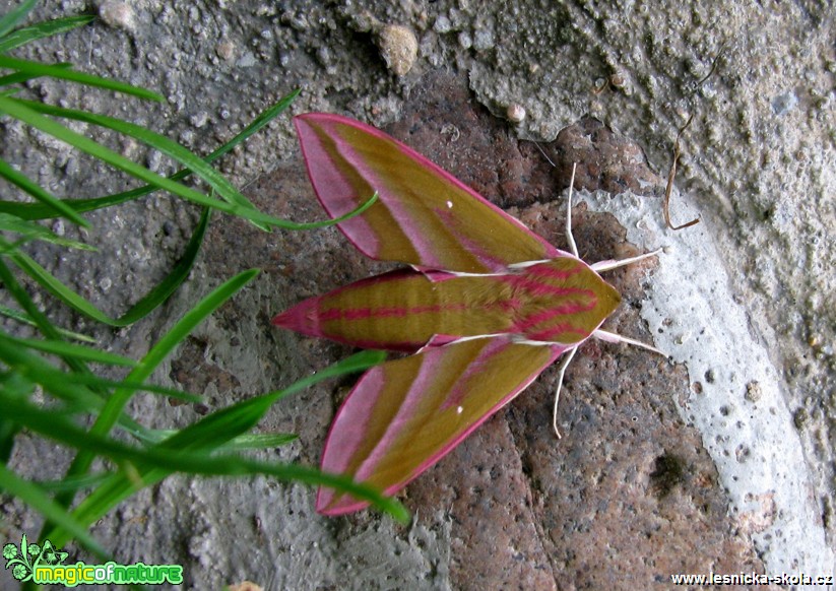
Report the depth value at the green grass blade at pixel (154, 143). In centimetres, please.
Answer:
8.5 cm
Camera distance of the moth? In centimetres, please.
Answer:
10.0 cm
Find out if the spot at (586, 382) is farther than 6 cm from the camera
Answer:
yes
How far away does the small pebble at pixel (398, 48) sit from the point where this was shot? In centimetres, please.
Answer:
10.3 cm
